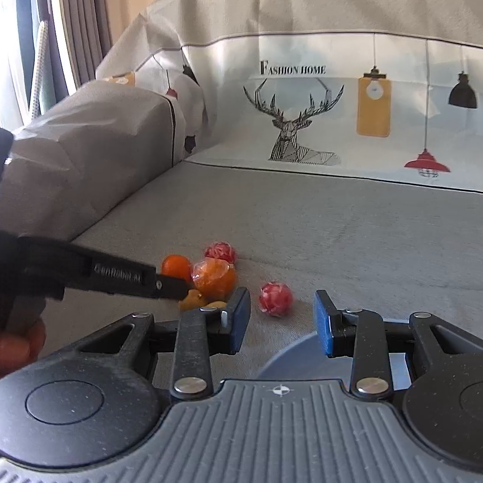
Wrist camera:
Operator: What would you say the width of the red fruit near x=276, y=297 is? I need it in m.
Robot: 0.030
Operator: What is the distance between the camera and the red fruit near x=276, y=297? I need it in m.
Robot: 0.261
